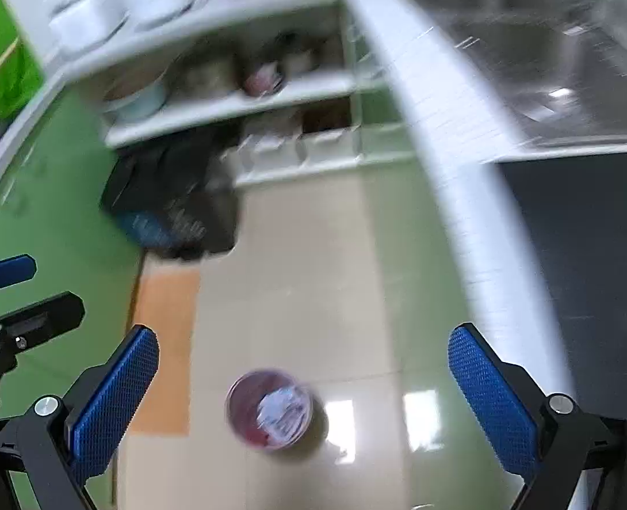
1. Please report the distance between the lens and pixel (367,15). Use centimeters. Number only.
45.8
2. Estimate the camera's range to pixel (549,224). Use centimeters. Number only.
21.9
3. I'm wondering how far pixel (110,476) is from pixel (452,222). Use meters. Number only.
1.248
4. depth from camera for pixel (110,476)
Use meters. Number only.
0.861
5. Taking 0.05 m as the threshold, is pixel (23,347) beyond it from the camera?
Yes
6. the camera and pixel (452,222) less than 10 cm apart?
No
